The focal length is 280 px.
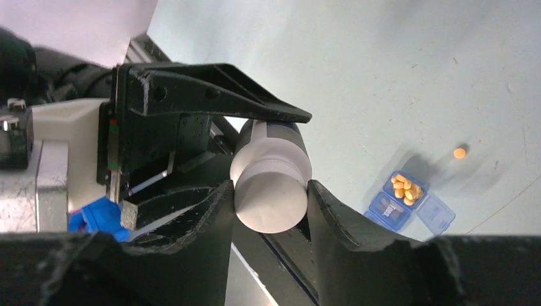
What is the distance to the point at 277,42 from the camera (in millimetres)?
405

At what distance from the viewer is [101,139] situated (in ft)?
0.474

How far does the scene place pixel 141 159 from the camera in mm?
161

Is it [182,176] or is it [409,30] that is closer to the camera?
[182,176]

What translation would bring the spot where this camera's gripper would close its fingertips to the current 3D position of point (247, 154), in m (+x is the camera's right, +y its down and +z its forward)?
(-0.014, -0.017, 0.008)

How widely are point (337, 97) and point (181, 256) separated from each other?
32.5cm

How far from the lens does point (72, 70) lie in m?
0.180

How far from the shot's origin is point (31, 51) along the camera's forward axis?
0.163 metres

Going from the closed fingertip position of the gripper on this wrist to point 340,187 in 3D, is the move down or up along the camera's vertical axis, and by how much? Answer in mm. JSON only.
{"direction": "down", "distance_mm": 26}

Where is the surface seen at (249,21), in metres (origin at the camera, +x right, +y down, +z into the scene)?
(-0.036, -0.210, 0.434)

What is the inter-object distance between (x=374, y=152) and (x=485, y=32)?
0.517ft

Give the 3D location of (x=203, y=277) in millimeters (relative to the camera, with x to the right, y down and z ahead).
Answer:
(-20, 36, 80)

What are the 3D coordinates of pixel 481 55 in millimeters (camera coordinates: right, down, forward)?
(204, -96, 264)

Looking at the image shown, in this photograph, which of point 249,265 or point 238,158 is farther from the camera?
point 249,265

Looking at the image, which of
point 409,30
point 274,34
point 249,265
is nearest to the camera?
point 409,30

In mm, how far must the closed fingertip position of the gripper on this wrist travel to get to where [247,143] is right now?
31

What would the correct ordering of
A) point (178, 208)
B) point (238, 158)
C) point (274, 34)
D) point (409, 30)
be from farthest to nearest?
1. point (274, 34)
2. point (409, 30)
3. point (178, 208)
4. point (238, 158)

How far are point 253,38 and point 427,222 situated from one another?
1.146 ft

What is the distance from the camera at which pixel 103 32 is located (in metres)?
0.603

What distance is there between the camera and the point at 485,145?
26.5 cm

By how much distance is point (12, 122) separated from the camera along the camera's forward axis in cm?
9.4

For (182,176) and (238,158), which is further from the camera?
(182,176)

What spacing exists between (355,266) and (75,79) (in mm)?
199

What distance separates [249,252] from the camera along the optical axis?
449mm

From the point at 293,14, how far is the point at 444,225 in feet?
1.065

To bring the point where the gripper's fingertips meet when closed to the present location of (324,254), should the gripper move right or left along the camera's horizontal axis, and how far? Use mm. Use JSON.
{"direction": "right", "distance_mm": 20}

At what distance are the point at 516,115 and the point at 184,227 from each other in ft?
1.011
